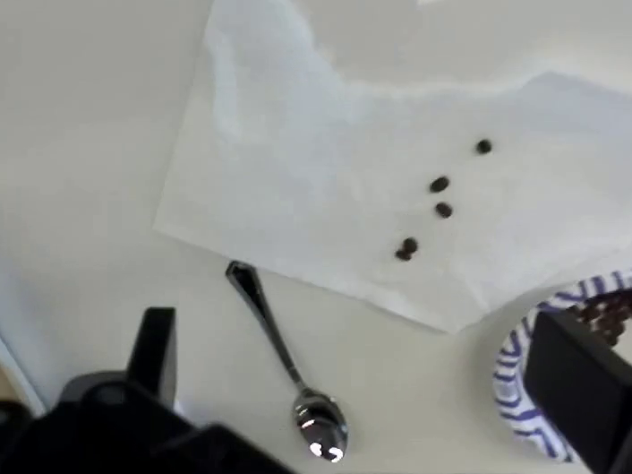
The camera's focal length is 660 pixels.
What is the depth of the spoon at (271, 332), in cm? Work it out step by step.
True size ≈ 16.3 cm
Edge pixels: (233, 262), (340, 458)
Size in the image = √((340 - 233)² + (458 - 262)²) = 223 px
Depth = focal length × true size / size in the image = 660 × 16.3 / 223 = 48.2 cm
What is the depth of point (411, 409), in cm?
47.4
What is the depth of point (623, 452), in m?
0.093
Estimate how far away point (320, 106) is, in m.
0.382
